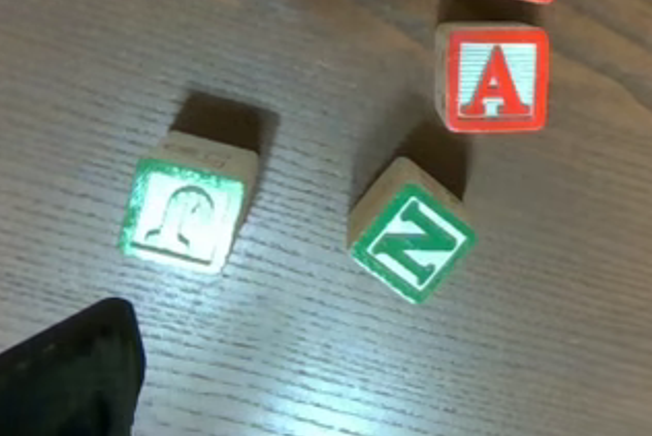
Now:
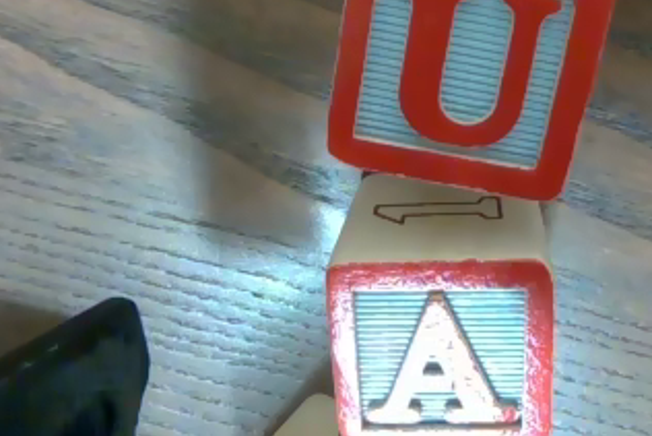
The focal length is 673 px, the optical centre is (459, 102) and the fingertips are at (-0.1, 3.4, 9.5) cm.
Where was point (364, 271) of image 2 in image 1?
[468, 34]
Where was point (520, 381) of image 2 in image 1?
[531, 93]
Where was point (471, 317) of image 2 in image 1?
[511, 59]
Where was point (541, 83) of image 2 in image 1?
out of view
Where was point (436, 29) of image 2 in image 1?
out of view
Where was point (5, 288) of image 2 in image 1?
[225, 89]
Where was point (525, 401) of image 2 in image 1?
[531, 105]
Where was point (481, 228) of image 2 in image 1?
[513, 22]
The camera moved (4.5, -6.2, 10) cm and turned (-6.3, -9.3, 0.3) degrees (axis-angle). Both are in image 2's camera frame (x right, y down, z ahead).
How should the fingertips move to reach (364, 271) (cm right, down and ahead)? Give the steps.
In image 1: (468, 34)
Lens distortion: small
Without the rotation = (468, 34) rotated by (6.3, 9.3, -0.3) degrees = (579, -44)
Shift in y = -44 - 271 = -315 px
Pixels from centre = -44 - 102 = -146 px
Depth = (focal length × move down - pixels from centre × move ahead) / shift = (673 × (-6.2) - (-146) × 10) / (-315) = (-4172.6 - (-1460)) / (-315) = -2712.6 / (-315) = 8.6 cm
Right of the camera = (x - centre x) × depth / focal length = (364 - 459) × 8.6 / 673 = -1.2 cm
Down from the camera = (y - centre y) × depth / focal length = (271 - 102) × 8.6 / 673 = 2.2 cm
Offset = (right, down, depth) - fingertips = (-1.2, 2.2, 8.6) - (-0.1, 3.4, 9.5) = (-1.1, -1.2, -0.9) cm
Between the fingers? maybe
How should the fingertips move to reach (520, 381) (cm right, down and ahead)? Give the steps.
In image 1: (531, 93)
Lens distortion: small
Without the rotation = (531, 93) rotated by (6.3, 9.3, -0.3) degrees = (645, 16)
Shift in y = 16 - 381 = -365 px
Pixels from centre = 16 - 102 = -86 px
Depth = (focal length × move down - pixels from centre × move ahead) / shift = (673 × (-6.2) - (-86) × 10) / (-365) = (-4172.6 - (-860)) / (-365) = -3312.6 / (-365) = 9.1 cm
Right of the camera = (x - centre x) × depth / focal length = (520 - 459) × 9.1 / 673 = 0.8 cm
Down from the camera = (y - centre y) × depth / focal length = (381 - 102) × 9.1 / 673 = 3.8 cm
Offset = (right, down, depth) - fingertips = (0.8, 3.8, 9.1) - (-0.1, 3.4, 9.5) = (0.9, 0.4, -0.4) cm
Between the fingers? yes
